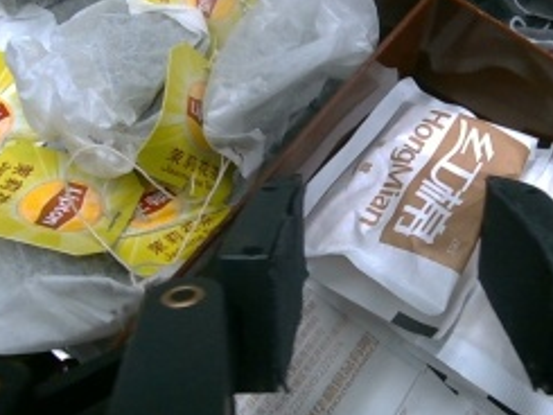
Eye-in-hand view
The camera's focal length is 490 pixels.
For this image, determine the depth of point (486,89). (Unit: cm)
It's about 12.8 centimetres away.
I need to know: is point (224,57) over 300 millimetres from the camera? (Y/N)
N
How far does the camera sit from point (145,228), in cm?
Roughly 11.3 centimetres.
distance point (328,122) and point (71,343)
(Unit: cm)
Best guess: 6.7 centimetres.
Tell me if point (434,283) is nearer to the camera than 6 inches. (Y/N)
Y
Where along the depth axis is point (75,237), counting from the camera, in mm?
106 millimetres, roughly.
